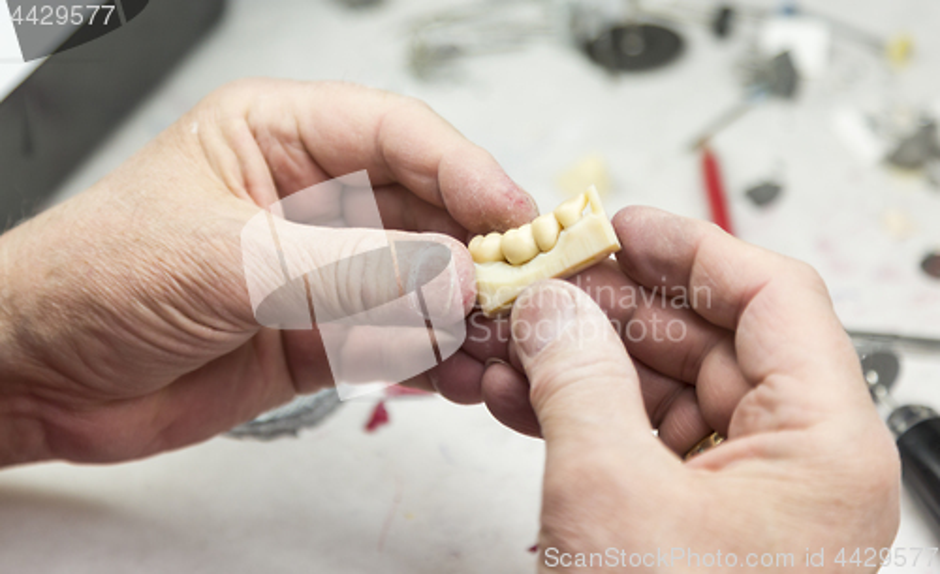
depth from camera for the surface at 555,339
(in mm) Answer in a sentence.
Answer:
The camera is 252 millimeters from the surface at 555,339.
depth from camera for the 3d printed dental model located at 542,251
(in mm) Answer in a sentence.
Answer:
The camera is 284 millimeters from the 3d printed dental model located at 542,251.
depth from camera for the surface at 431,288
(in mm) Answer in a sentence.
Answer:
The camera is 269 millimeters from the surface at 431,288.
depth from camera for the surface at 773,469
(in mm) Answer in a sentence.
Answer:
The camera is 233 millimeters from the surface at 773,469.
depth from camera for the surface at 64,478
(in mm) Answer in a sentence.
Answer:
The camera is 328 millimeters from the surface at 64,478.
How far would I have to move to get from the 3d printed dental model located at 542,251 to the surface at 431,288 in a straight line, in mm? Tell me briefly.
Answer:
Estimated: 32 millimeters.
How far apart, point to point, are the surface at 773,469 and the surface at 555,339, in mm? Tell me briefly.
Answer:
roughly 54 millimeters
